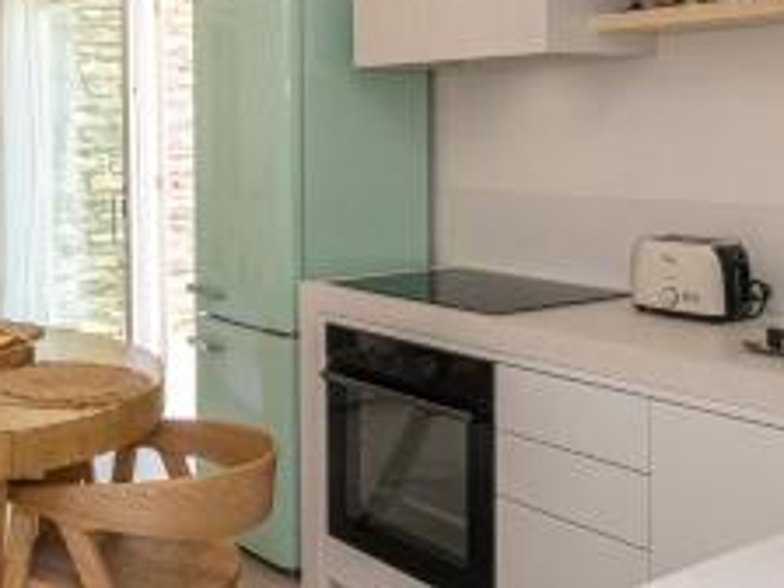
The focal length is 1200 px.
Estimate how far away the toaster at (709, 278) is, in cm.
257.2
